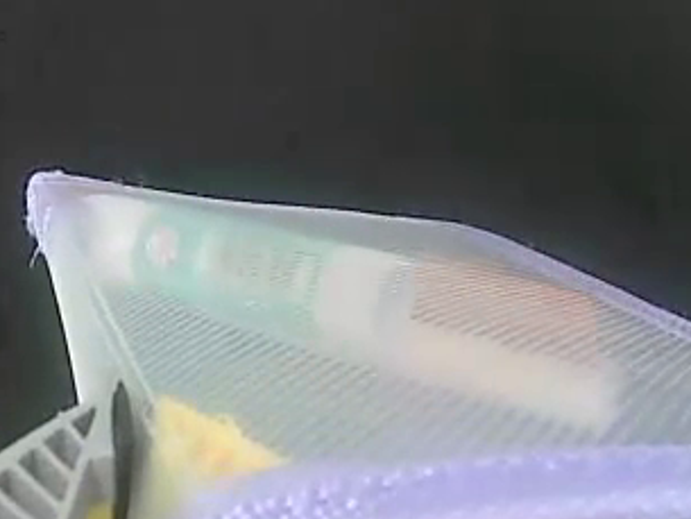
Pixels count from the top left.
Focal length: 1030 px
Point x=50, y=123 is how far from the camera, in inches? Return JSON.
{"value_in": 11.0}
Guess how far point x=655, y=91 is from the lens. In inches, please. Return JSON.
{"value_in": 13.2}
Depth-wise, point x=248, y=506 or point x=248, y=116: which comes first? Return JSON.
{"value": "point x=248, y=506"}
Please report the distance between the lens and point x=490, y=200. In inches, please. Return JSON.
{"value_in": 12.4}
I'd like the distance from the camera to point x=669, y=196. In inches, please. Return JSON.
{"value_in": 13.1}
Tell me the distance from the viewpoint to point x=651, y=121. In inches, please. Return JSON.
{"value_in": 13.1}
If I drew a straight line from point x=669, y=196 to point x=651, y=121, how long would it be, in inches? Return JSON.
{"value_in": 0.9}
